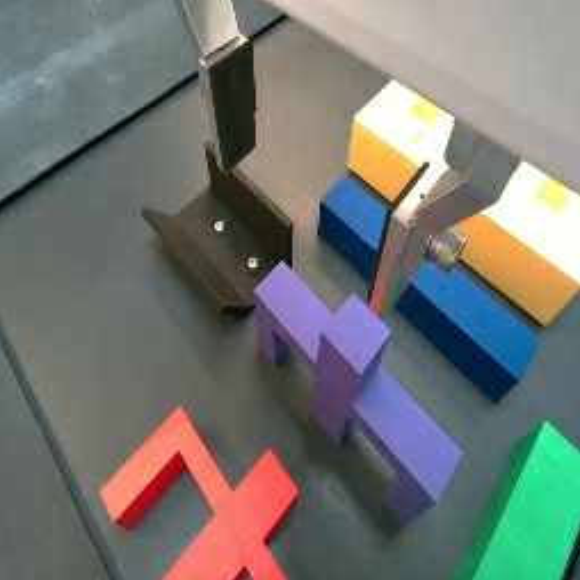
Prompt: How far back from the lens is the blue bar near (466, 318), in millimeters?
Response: 290 mm

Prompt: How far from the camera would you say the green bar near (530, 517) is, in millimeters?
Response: 229 mm

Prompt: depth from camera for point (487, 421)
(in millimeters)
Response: 292 mm

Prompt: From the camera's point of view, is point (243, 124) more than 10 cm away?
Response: yes

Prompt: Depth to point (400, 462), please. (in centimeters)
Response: 21.4 cm

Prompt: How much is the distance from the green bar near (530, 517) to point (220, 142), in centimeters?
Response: 25.4 cm

